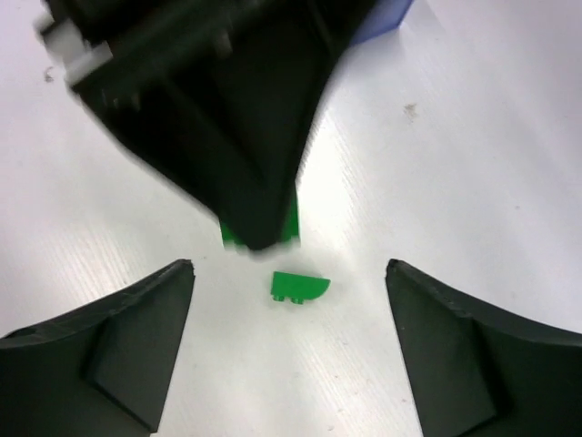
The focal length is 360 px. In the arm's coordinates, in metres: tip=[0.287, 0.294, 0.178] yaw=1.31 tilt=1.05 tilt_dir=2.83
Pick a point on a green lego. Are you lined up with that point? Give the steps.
Green lego: pixel (297, 287)
Where the gripper would land if lowered vertically: (277, 277)
Gap right in the picture ≈ 0.017 m
Gap up in the picture ≈ -0.008 m
Picture right, in the arm's axes = (cos(yaw), sin(yaw)) = (cos(1.31), sin(1.31)) = (0.258, 0.966)
Picture up, in the arm's axes = (-sin(yaw), cos(yaw)) = (-0.966, 0.258)
Move = gap right × picture right + gap up × picture up = 0.017 × (0.258, 0.966) + (-0.008) × (-0.966, 0.258) = (0.012, 0.014) m
Target = tip + move = (0.287, 0.294) + (0.012, 0.014) = (0.299, 0.308) m
Distance to move = √(0.012² + 0.014²) = 0.018 m
Lined up (within 0.02 m)? 0.018 < 0.02, so yes
